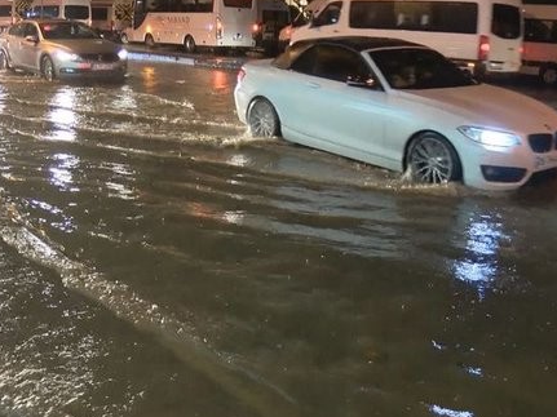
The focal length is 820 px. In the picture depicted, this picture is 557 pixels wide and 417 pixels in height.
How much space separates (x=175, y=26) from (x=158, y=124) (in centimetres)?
2096

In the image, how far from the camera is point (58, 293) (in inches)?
213

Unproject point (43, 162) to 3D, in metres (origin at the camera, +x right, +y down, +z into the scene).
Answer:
(-2.73, -0.54, 9.64)

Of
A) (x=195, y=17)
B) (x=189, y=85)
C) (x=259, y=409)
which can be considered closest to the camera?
(x=259, y=409)

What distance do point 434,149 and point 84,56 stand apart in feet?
40.6

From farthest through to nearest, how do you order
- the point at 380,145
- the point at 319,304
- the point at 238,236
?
1. the point at 380,145
2. the point at 238,236
3. the point at 319,304

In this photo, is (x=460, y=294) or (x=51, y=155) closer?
(x=460, y=294)

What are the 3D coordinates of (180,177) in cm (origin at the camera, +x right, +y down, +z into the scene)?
(-107, -34, 895)

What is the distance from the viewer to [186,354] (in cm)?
451

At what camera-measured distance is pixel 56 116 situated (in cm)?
1343

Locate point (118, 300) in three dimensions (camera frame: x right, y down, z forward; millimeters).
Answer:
(-1025, 588, 5285)

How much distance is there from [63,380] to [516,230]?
14.0ft

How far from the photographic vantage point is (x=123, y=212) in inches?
294

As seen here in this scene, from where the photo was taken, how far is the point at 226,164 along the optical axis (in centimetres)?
957

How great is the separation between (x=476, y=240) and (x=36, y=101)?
10891 mm

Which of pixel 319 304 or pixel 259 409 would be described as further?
pixel 319 304

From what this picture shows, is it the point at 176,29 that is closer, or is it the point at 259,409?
the point at 259,409

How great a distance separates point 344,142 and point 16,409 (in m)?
5.87

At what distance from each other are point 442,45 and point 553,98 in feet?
9.94

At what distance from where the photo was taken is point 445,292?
5494mm

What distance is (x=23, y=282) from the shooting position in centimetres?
563

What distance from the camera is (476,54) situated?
18.9m

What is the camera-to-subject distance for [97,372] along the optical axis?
4321 millimetres
